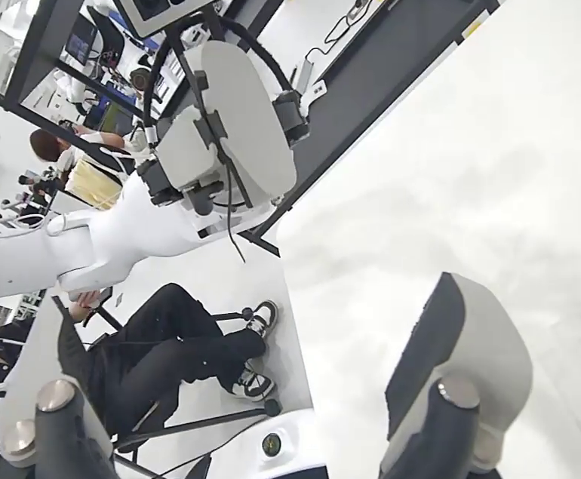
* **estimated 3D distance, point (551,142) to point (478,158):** 0.07 m
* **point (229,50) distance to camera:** 0.14 m
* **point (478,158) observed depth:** 0.39 m
